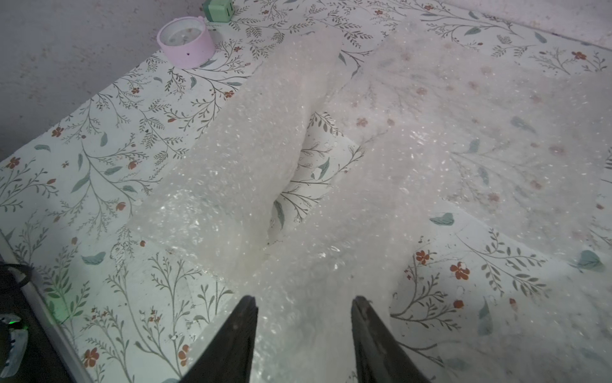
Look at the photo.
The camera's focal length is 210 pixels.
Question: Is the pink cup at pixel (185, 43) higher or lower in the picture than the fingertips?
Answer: higher

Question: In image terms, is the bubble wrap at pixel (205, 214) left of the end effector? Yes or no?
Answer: yes

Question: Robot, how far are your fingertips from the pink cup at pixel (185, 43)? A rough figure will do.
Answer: roughly 44 cm

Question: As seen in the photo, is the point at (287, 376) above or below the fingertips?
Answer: below

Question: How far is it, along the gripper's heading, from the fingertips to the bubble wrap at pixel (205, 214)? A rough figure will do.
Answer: roughly 7 cm

